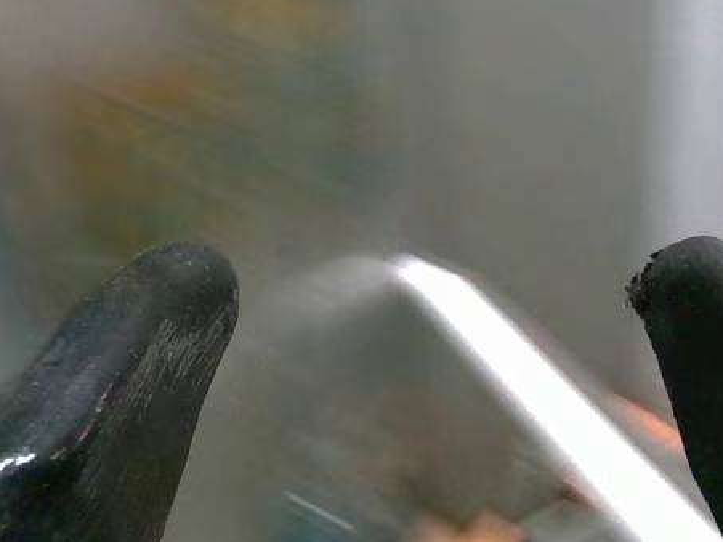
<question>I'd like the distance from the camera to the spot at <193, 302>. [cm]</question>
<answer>Approximately 8.6 centimeters.</answer>
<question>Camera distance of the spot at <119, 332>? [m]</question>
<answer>The spot at <119, 332> sits about 0.070 meters away.</answer>
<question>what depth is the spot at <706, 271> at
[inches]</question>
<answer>Estimated at 3.3 inches.</answer>
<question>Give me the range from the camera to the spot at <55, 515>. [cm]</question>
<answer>I'd estimate 6.0 centimeters.</answer>
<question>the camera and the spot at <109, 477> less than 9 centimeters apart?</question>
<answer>yes</answer>
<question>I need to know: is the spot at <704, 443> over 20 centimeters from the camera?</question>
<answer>no</answer>
